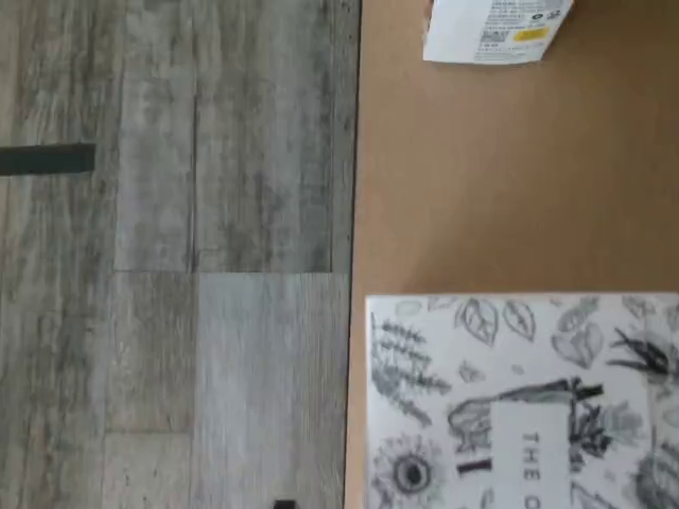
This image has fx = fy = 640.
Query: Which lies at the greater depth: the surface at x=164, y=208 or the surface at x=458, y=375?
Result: I'd go with the surface at x=164, y=208.
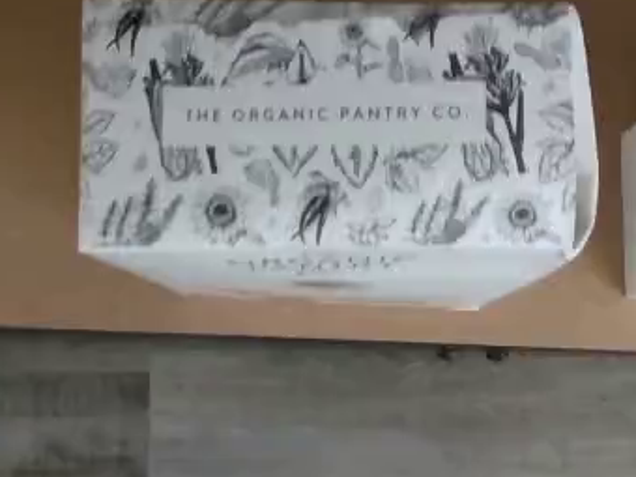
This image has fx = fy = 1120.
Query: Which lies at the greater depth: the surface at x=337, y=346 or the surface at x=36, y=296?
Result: I'd go with the surface at x=337, y=346.
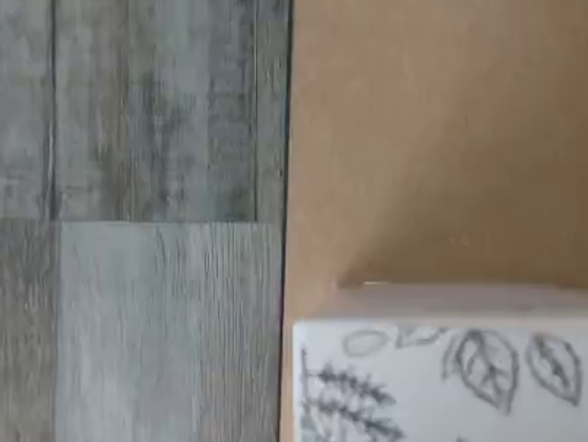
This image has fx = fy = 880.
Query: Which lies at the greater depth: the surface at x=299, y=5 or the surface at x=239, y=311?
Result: I'd go with the surface at x=239, y=311.
